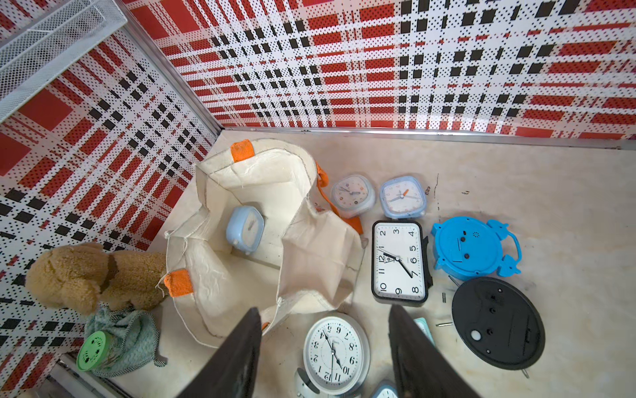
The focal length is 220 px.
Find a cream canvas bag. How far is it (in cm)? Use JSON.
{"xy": [299, 274], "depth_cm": 31.7}
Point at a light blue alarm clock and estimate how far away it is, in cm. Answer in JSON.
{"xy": [243, 231], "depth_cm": 50.7}
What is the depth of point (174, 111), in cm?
75.2
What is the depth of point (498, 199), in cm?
47.2
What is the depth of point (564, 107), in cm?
48.3
